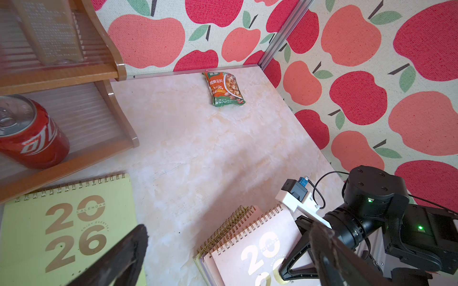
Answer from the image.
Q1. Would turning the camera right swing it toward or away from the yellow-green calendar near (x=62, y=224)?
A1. away from

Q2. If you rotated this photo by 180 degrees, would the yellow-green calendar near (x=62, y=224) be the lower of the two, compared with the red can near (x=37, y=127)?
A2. no

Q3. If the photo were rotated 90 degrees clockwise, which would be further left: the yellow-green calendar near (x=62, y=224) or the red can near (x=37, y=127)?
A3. the yellow-green calendar

